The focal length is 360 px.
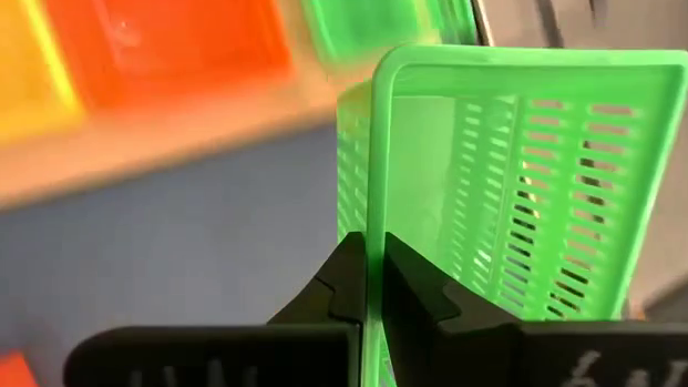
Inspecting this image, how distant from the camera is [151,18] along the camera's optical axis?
247 millimetres

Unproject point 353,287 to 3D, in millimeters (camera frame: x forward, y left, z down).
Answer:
(71, -2, 19)

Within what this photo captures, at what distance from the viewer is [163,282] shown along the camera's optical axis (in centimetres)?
27.3

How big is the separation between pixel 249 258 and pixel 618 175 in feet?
0.811

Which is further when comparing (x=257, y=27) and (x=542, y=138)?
(x=257, y=27)

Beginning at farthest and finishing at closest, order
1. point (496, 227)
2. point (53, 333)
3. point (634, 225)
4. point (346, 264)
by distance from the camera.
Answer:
point (53, 333), point (496, 227), point (634, 225), point (346, 264)

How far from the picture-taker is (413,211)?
0.188 m

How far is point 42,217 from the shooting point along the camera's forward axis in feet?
0.823

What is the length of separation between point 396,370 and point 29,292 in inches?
11.19

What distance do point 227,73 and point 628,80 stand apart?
23.3 centimetres

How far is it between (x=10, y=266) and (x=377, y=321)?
0.282 m

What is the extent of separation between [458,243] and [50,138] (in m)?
0.262

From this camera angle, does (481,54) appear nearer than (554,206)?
Yes

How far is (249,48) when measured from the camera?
0.265 metres

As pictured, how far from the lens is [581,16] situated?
38.3 centimetres

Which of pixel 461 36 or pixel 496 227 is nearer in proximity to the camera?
pixel 496 227

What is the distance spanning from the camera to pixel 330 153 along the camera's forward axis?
0.314m

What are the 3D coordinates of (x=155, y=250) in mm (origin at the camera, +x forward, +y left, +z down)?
(271, 143, 43)

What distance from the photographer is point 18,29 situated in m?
0.225

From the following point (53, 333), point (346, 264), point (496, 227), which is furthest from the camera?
point (53, 333)

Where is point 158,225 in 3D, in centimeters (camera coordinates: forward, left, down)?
(27.2, 14.0, 2.4)

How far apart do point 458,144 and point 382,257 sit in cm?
11.4

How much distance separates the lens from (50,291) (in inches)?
9.90
